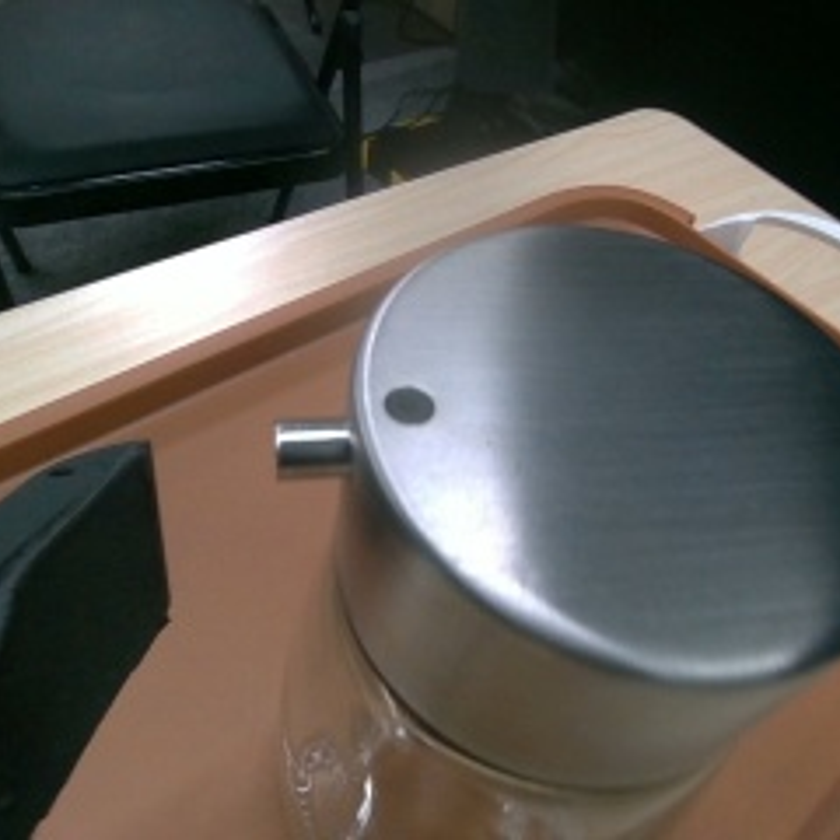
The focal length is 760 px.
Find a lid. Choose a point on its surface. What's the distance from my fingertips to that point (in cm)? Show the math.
Where the fingertips would meet: pixel (499, 470), depth ~ 11.4 cm
Lid: pixel (628, 512), depth ~ 5.8 cm
Forward = object depth - fingertip depth = 5.8 - 11.4 = -5.6 cm
Right of the fingertips ~ 0.5 cm
Down from the fingertips ~ 0.0 cm
Straight-line distance = sqrt(forward**2 + right**2 + down**2) = sqrt((-5.6)**2 + 0.5**2 + 0.0**2) = 5.6 cm
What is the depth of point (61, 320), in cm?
32.0
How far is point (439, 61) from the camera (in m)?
1.830
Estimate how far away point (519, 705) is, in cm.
6.0
